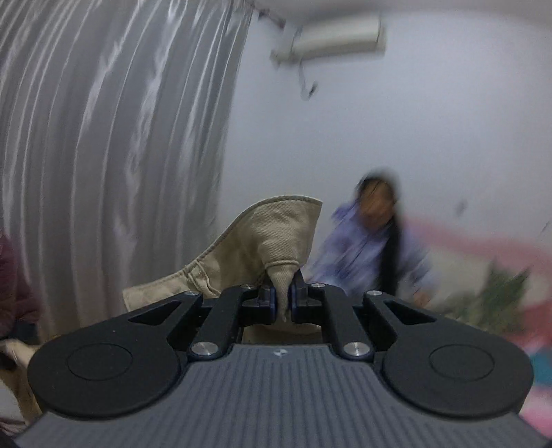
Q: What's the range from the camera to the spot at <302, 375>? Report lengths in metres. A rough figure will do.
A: Looks like 0.05 metres.
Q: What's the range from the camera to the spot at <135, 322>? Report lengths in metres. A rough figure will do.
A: Looks like 0.07 metres.
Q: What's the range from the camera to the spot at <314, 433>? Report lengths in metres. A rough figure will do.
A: Looks like 0.04 metres.
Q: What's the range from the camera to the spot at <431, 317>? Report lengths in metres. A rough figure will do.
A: Looks like 0.07 metres.
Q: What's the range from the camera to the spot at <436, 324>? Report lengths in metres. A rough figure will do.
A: Looks like 0.07 metres.
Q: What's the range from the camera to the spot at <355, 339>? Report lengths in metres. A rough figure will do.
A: Looks like 0.06 metres.
